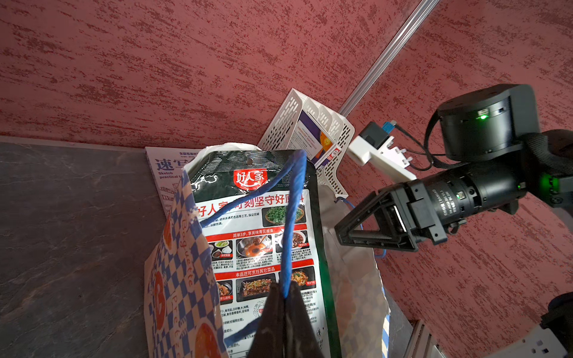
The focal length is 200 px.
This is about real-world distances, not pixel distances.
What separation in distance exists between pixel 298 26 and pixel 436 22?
520mm

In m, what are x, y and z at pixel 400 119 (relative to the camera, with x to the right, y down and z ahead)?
(0.430, -0.202, 0.741)

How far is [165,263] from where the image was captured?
0.209 m

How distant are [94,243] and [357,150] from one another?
43.2 centimetres

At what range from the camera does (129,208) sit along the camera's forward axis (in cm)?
39.4

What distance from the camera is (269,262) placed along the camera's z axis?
0.245 metres

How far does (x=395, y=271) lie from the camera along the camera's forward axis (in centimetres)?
75.2

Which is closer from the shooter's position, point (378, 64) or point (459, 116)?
point (459, 116)

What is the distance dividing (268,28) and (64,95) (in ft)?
1.409

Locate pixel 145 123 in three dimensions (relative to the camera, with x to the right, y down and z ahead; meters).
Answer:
(-0.339, -0.124, 0.490)

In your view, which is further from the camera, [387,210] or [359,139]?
[359,139]

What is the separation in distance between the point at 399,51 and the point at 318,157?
0.517m

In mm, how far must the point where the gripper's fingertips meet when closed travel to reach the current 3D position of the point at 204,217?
156

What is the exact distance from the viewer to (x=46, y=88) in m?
0.356

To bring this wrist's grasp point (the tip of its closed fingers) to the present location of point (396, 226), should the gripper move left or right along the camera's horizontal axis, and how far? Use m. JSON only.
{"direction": "right", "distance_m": 0.125}

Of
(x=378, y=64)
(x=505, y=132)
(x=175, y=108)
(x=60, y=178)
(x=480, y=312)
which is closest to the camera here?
(x=505, y=132)

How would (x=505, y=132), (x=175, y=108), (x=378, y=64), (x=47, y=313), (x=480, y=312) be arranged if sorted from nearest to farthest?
(x=505, y=132) → (x=47, y=313) → (x=175, y=108) → (x=480, y=312) → (x=378, y=64)

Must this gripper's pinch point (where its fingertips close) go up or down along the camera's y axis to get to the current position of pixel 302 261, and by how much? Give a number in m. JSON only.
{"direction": "down", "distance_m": 0.049}

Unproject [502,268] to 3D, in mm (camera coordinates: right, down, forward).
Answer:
(619, 239, 567)

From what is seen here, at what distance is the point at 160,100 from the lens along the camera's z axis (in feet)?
1.535

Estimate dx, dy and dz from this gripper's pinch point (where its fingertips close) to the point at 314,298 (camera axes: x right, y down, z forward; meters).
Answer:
(0.037, 0.089, 0.153)

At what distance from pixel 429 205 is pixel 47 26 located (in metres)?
0.577

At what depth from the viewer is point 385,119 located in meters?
0.776

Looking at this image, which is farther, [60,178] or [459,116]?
[60,178]

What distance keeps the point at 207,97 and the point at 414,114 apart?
690 mm

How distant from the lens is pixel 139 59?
39.4 centimetres

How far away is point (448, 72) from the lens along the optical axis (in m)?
0.650
